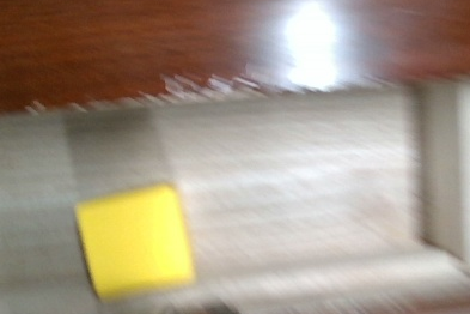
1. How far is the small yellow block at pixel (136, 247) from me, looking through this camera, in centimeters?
Somewhere near 26.6 centimeters.
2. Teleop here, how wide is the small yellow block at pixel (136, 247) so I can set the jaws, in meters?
That'd be about 0.059 meters.
